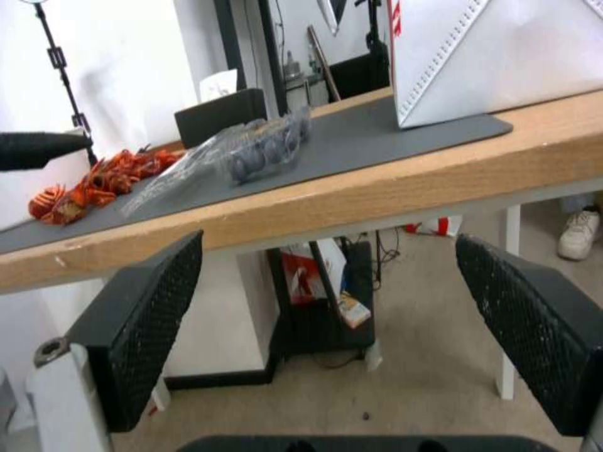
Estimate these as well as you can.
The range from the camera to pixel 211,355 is 1.220 m.
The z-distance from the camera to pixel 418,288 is 1.407 m.
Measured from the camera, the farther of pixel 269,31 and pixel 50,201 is pixel 269,31.
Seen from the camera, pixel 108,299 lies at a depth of 0.079 m.
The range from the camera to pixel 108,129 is 0.994 m.
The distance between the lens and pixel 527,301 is 0.082 m.
